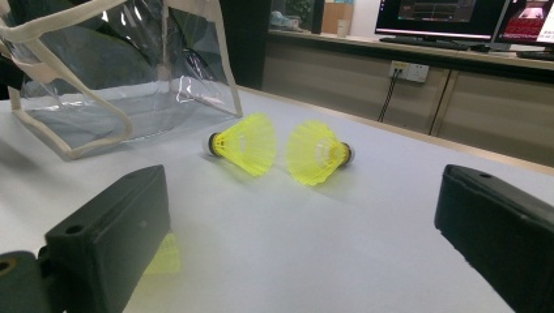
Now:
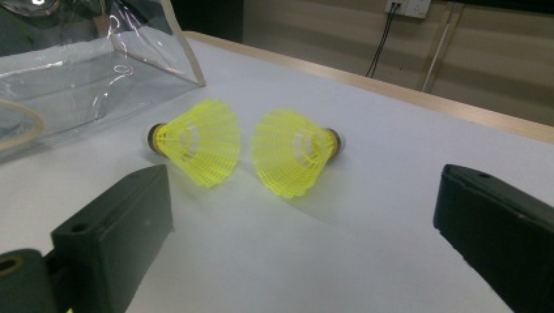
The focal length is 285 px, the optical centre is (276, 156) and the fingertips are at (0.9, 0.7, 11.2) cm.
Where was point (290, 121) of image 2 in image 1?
[315, 132]
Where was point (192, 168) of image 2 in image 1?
[241, 164]
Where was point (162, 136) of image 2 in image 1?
[220, 140]
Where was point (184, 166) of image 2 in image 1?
[237, 159]
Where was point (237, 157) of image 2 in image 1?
[272, 160]
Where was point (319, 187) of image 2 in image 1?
[335, 182]
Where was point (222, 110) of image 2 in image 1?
[266, 123]
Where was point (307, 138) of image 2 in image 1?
[326, 149]
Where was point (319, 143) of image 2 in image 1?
[335, 153]
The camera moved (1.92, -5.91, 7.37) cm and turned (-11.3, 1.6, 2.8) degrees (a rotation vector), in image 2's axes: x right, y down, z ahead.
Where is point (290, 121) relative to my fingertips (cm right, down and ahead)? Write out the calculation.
Match in image 1: (315, 132)
Lens distortion: small
Without the rotation = (315, 132) rotated by (11.3, -1.6, -2.8) degrees = (306, 72)
Parallax in y = 72 - 121 = -49 px
Pixels from centre = 72 - 156 = -84 px
Depth = (focal length * move down - pixels from centre * move ahead) / parallax = (285 * (-5.91) - (-84) * 7.37) / (-49) = (-1684.35 - (-619.08)) / (-49) = -1065.27 / (-49) = 21.7 cm
Right of the camera = (x - centre x) * depth / focal length = (290 - 276) * 21.7 / 285 = 1.1 cm
Down from the camera = (y - centre y) * depth / focal length = (121 - 156) * 21.7 / 285 = -2.7 cm
From the fingertips = (right, down, depth) - fingertips = (1.1, -2.7, 21.7) - (0.9, 0.7, 11.2) = (0.2, -3.4, 10.5) cm
Between the fingers? no
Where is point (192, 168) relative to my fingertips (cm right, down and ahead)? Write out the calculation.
Match in image 1: (241, 164)
Lens distortion: small
Without the rotation = (241, 164) rotated by (11.3, -1.6, -2.8) degrees = (231, 109)
Parallax in y = 109 - 168 = -59 px
Pixels from centre = 109 - 156 = -47 px
Depth = (focal length * move down - pixels from centre * move ahead) / parallax = (285 * (-5.91) - (-47) * 7.37) / (-59) = (-1684.35 - (-346.39)) / (-59) = -1337.96 / (-59) = 22.7 cm
Right of the camera = (x - centre x) * depth / focal length = (192 - 276) * 22.7 / 285 = -6.7 cm
Down from the camera = (y - centre y) * depth / focal length = (168 - 156) * 22.7 / 285 = 1.0 cm
From the fingertips = (right, down, depth) - fingertips = (-6.7, 1.0, 22.7) - (0.9, 0.7, 11.2) = (-7.6, 0.3, 11.5) cm
Between the fingers? no
